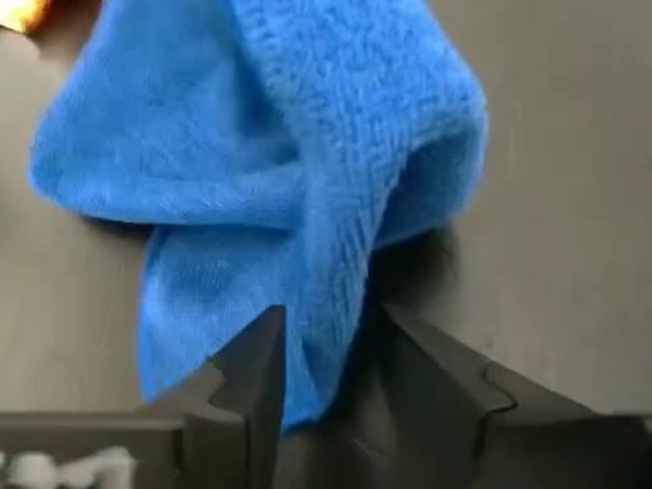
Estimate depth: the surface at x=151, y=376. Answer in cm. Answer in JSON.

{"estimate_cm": 13.3}

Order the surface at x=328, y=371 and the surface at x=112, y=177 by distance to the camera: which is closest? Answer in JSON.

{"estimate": "surface at x=328, y=371"}

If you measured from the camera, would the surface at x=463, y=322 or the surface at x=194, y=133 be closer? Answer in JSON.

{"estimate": "surface at x=463, y=322"}

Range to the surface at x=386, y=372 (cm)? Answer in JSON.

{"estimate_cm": 9.8}

